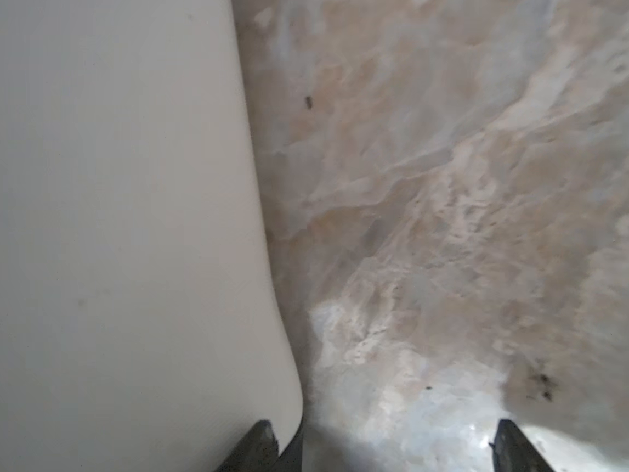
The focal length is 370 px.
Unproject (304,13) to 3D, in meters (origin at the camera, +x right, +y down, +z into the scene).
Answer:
(-0.003, -0.063, 0.113)

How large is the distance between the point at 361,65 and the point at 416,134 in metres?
0.026

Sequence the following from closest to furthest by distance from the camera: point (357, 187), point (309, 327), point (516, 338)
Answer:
point (516, 338) → point (357, 187) → point (309, 327)

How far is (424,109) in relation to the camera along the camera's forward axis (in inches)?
3.82

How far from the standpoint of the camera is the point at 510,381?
0.314 feet

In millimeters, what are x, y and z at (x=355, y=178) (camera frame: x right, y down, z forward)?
(13, -16, 113)

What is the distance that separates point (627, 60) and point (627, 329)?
0.058m

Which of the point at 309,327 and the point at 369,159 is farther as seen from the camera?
the point at 309,327

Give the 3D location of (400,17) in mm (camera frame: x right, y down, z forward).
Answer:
(24, -55, 96)

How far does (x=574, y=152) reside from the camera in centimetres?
7.8

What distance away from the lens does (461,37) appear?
8.8 centimetres

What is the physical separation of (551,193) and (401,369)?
0.220ft

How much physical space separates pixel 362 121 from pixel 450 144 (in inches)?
1.09

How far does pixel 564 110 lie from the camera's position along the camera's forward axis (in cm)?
7.8

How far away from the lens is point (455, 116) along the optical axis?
93mm

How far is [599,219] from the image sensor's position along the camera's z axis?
0.077m

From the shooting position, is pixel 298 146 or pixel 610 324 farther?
pixel 298 146

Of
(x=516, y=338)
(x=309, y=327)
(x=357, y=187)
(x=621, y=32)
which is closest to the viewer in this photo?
(x=621, y=32)

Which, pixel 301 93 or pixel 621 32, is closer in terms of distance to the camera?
pixel 621 32

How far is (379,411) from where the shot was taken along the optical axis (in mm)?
123

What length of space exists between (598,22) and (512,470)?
91 mm

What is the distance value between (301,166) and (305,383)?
74 millimetres

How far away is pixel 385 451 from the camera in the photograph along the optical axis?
12.5 cm
